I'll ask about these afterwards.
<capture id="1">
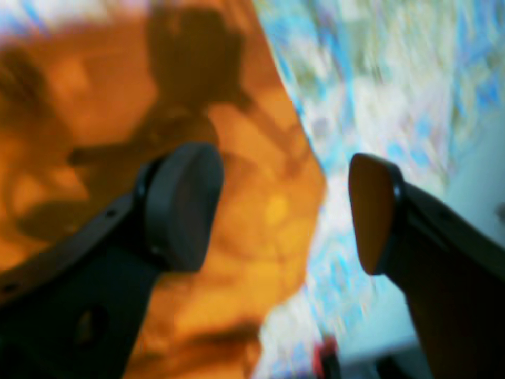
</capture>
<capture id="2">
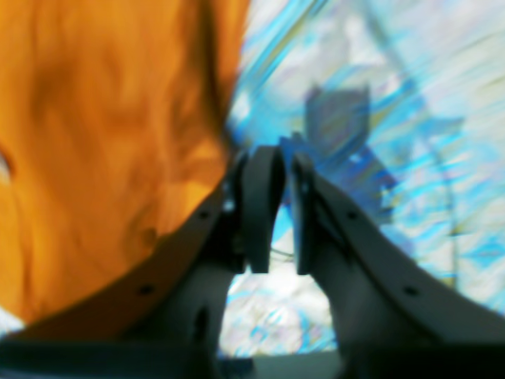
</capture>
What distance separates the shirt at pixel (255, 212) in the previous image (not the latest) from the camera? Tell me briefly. 20.3 cm.
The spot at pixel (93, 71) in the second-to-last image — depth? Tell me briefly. Approximately 13.0 cm.
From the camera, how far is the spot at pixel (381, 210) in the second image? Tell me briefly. Somewhere near 20.6 cm.
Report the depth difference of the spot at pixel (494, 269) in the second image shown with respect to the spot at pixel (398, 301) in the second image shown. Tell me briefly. That's about 16.5 cm.
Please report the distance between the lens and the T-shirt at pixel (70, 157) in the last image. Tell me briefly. The depth is 20.5 cm.
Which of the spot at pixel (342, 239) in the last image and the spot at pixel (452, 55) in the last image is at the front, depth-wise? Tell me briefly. That would be the spot at pixel (342, 239) in the last image.
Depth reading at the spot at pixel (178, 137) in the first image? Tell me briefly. Roughly 15.8 cm.
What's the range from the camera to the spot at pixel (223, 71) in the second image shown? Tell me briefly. That's 18.0 cm.
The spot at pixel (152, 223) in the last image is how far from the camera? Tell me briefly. The depth is 22.0 cm.
